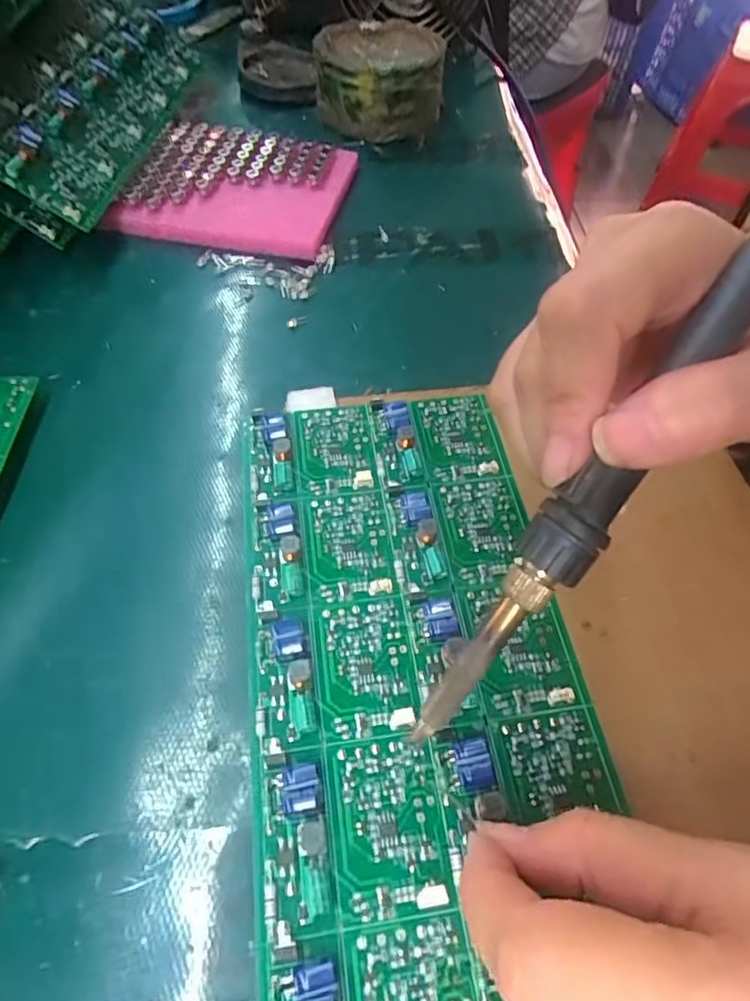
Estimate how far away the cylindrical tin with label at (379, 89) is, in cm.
40.7
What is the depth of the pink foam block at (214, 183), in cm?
35.0
